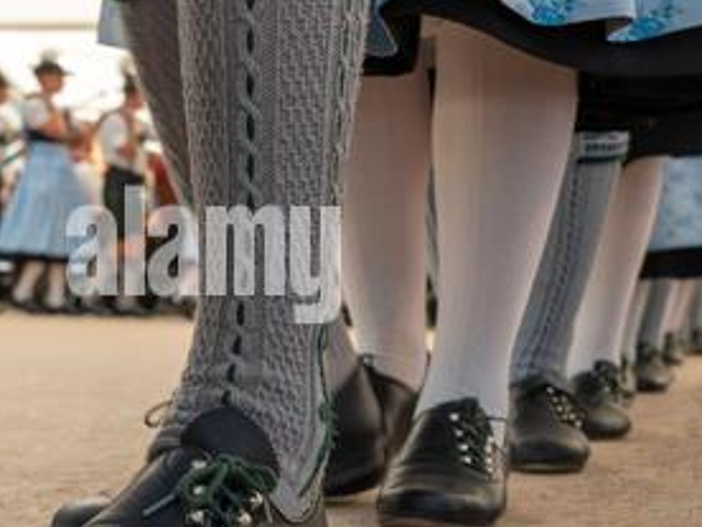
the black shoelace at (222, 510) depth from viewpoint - 1.261 metres
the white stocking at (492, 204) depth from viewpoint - 1.705 metres
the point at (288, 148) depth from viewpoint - 1.285 metres
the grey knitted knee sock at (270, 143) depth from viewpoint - 1.281 metres
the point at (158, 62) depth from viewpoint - 1.656 metres
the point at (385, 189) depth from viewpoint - 1.904 metres
